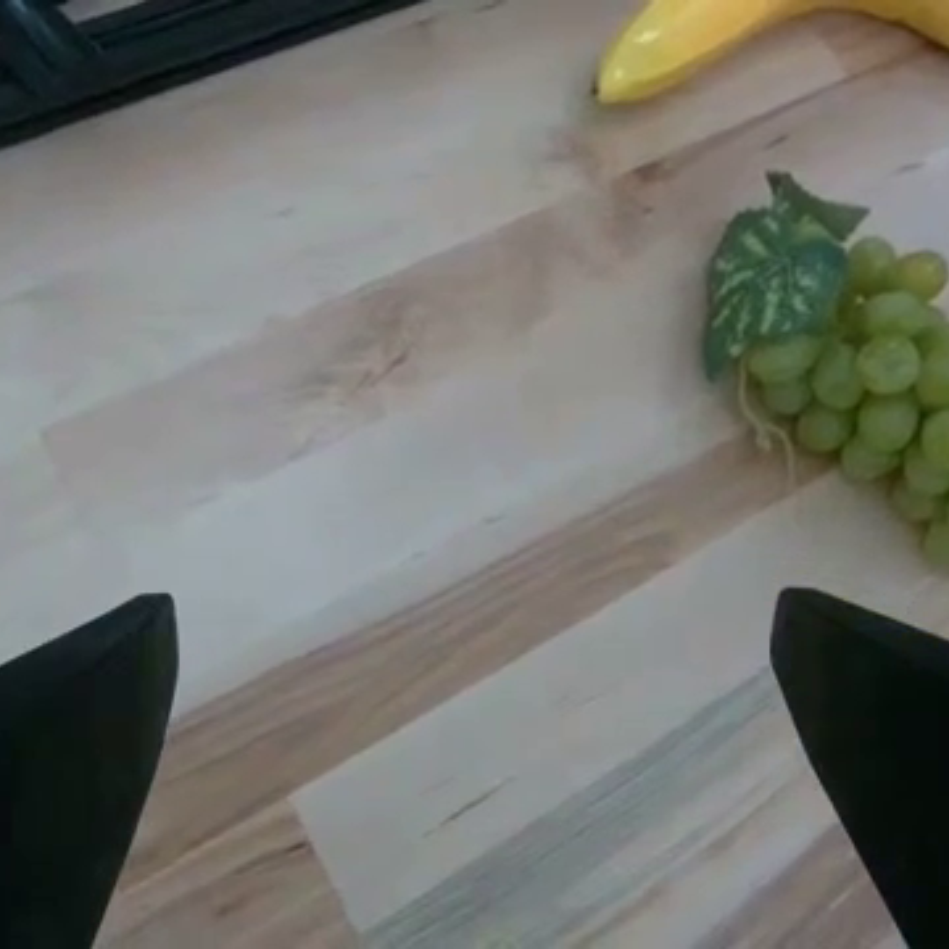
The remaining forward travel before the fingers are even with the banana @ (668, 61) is 0.248m.
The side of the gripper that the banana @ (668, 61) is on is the right.
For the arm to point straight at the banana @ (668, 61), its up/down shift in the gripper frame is 0.095m up.
